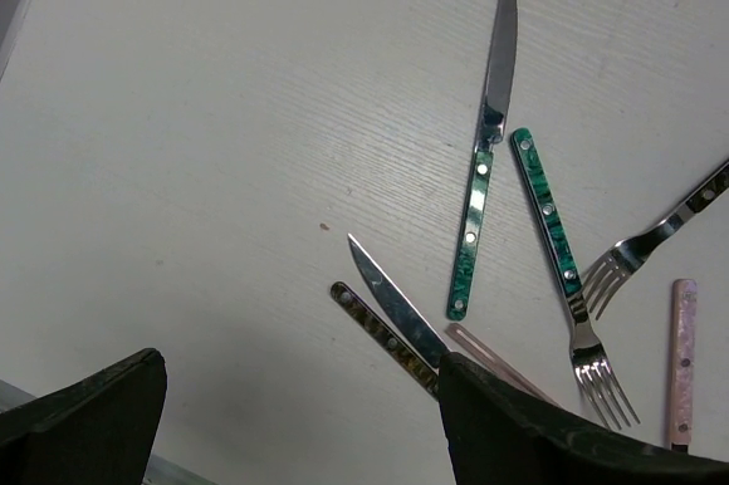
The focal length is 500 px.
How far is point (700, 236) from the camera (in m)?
0.334
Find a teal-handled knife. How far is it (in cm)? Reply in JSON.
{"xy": [495, 101], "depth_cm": 32.9}
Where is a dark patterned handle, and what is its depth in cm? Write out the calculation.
Position in the image: (523, 145)
Edges: (518, 131), (575, 294)
Apparent span = sqrt((575 - 518)**2 + (294 - 131)**2) = 173 px
Real span ~ 11.7 cm
Depth = focal length * real span / apparent span = 500 * 11.7 / 173 = 33.8 cm
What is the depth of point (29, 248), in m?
0.358
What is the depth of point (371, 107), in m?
0.335
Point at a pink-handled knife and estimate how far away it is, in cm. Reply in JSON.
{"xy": [685, 292], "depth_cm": 33.5}
